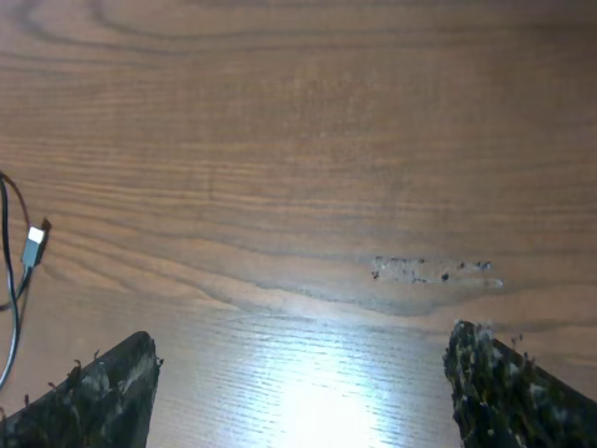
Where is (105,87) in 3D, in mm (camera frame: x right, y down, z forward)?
(-168, -118, 345)

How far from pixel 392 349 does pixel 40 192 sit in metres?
0.34

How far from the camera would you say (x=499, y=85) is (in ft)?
0.81

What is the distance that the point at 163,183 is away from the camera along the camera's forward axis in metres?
0.33

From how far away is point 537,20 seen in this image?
0.24 metres

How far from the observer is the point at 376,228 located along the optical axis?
0.903 feet

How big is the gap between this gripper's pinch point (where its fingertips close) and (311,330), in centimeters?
20.3

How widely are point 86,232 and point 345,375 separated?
25.6 cm

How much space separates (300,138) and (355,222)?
0.234ft

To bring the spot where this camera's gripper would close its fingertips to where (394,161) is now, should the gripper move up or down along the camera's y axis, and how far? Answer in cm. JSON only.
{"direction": "up", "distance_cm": 7.6}

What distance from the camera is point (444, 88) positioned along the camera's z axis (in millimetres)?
258

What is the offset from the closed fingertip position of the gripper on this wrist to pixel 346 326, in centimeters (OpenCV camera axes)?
(3.6, 3.8, 19.0)

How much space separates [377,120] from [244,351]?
0.20 metres

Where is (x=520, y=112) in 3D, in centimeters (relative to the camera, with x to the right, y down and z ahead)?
(13.4, -6.7, 24.4)

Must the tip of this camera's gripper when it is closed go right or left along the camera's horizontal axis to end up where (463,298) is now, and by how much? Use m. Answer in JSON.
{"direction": "right", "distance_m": 0.107}

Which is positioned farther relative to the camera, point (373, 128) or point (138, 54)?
point (138, 54)

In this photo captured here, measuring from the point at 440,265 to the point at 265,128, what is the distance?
15.6 centimetres

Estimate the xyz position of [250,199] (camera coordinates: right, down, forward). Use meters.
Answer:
(-0.036, -0.018, 0.305)

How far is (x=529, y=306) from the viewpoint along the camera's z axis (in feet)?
0.81

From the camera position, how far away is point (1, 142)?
1.280 feet

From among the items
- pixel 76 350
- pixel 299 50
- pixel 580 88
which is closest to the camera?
pixel 580 88

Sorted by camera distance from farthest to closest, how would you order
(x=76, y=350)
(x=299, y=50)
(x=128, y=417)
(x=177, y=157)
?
(x=76, y=350) > (x=177, y=157) > (x=299, y=50) > (x=128, y=417)

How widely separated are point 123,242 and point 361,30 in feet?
0.83

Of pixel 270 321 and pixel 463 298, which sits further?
pixel 270 321

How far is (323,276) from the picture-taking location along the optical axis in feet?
0.95

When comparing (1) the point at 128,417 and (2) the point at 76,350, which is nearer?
(1) the point at 128,417

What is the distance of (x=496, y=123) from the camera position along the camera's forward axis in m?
0.25
